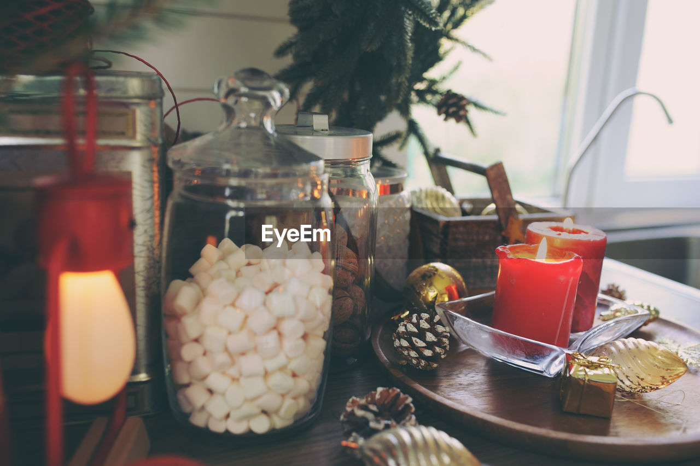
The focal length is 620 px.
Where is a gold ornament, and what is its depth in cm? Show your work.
Location: (642, 365)
Opposite edges: (592, 352), (682, 374)
Apparent size = sqrt((682 - 592)^2 + (374 - 352)^2) = 93 px
Physical size ≈ 7.7 cm
Depth = focal length * physical size / apparent size = 620 * 7.7 / 93 = 51.3 cm
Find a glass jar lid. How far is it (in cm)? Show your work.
Location: (246, 135)
Opposite edges: (168, 162), (289, 95)
Apparent size = sqrt((289 - 168)^2 + (162 - 95)^2) = 138 px
Physical size ≈ 9.9 cm
Depth = focal length * physical size / apparent size = 620 * 9.9 / 138 = 44.5 cm
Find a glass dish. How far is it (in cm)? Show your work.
Location: (528, 350)
Opposite edges: (450, 328), (641, 325)
Apparent size = sqrt((641 - 450)^2 + (328 - 325)^2) = 191 px
Physical size ≈ 17.1 cm
Depth = focal length * physical size / apparent size = 620 * 17.1 / 191 = 55.5 cm
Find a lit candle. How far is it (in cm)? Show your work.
Location: (590, 262)
Opposite edges: (563, 222), (592, 325)
Apparent size = sqrt((592 - 563)^2 + (325 - 222)^2) = 107 px
Physical size ≈ 10.7 cm
Depth = focal length * physical size / apparent size = 620 * 10.7 / 107 = 62.0 cm
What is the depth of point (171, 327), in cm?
46.6
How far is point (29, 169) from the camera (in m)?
0.439
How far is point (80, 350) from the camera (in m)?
0.390
